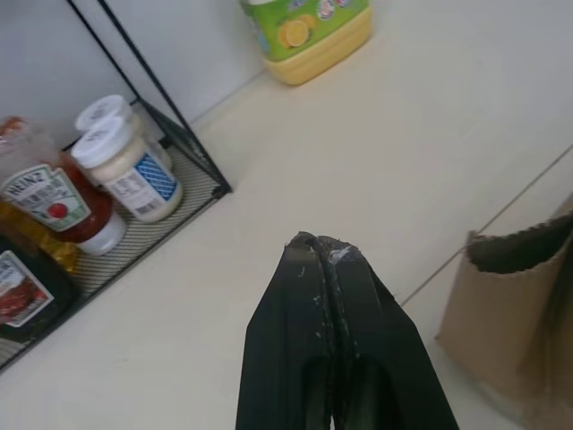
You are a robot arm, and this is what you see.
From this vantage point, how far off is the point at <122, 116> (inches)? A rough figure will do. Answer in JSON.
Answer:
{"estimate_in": 14}
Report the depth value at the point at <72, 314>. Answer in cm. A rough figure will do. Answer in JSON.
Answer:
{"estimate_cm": 33}
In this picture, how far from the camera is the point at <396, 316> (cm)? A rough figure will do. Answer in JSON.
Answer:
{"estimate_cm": 7}
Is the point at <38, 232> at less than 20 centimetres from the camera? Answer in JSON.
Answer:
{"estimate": false}
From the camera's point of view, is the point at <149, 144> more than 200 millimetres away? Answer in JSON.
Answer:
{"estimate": true}
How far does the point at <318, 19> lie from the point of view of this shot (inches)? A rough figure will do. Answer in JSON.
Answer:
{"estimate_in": 16}
